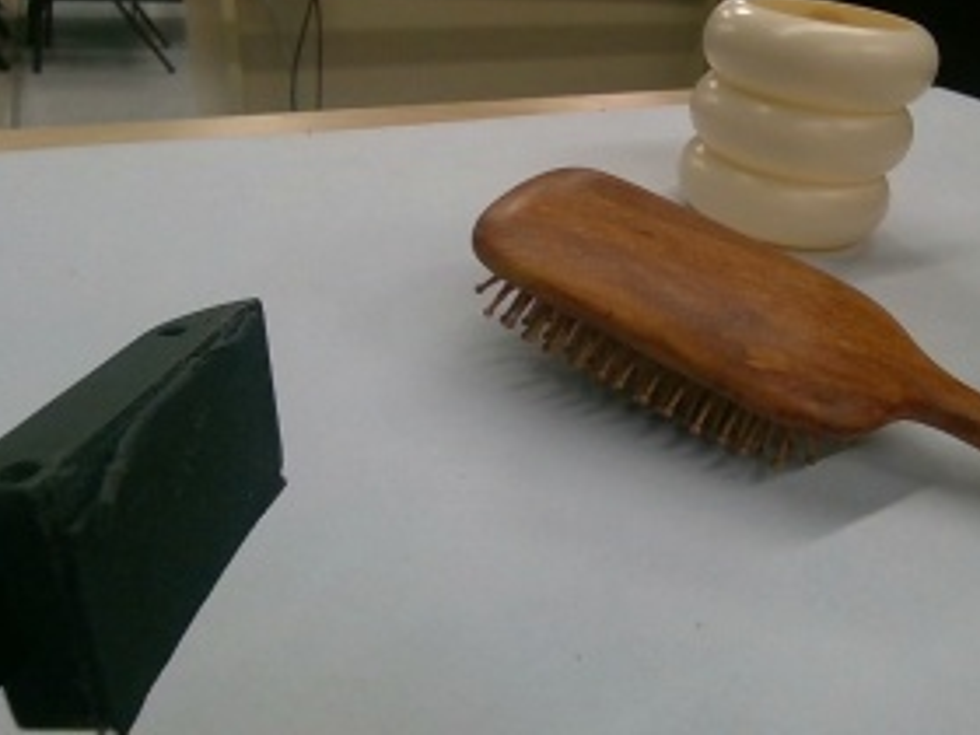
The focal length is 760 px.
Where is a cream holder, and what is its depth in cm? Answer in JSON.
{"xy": [824, 64], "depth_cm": 30.8}
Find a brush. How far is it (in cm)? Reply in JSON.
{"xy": [701, 316], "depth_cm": 21.1}
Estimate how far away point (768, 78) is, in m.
0.32
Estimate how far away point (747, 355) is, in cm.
20.5
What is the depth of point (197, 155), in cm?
38.7
